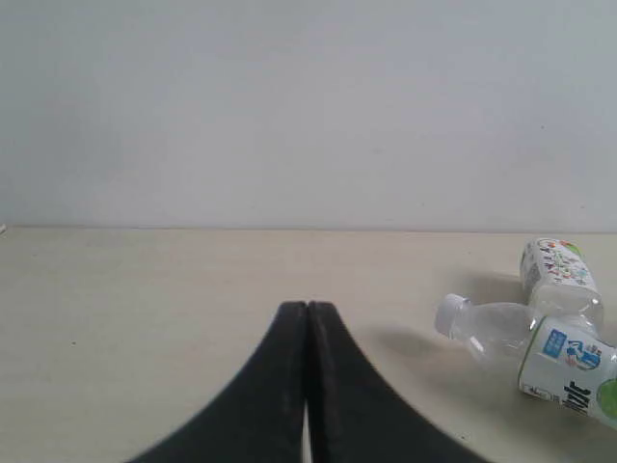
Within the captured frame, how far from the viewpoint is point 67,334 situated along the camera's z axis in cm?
47.2

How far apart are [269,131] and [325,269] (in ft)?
0.65

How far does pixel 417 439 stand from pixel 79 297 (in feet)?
1.78

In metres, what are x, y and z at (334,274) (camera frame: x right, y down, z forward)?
(0.034, 0.080, 0.592)

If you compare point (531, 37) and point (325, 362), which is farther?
point (531, 37)

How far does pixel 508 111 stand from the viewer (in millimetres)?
636

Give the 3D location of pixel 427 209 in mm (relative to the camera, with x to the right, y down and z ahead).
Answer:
(179, -1, 704)

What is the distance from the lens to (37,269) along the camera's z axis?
586 mm

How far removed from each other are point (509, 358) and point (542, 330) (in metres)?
0.05

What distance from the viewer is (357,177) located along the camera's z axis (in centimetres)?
67.3

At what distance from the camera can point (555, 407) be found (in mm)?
398

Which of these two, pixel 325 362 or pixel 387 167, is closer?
pixel 325 362

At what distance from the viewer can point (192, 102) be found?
613 millimetres

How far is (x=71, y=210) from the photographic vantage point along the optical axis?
0.68 m

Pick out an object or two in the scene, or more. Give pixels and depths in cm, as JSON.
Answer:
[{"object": "bottles", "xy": [525, 341], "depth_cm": 38.6}]

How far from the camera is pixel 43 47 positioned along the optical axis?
57.3 cm

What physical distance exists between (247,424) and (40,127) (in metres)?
0.66

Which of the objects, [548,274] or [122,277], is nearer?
[548,274]
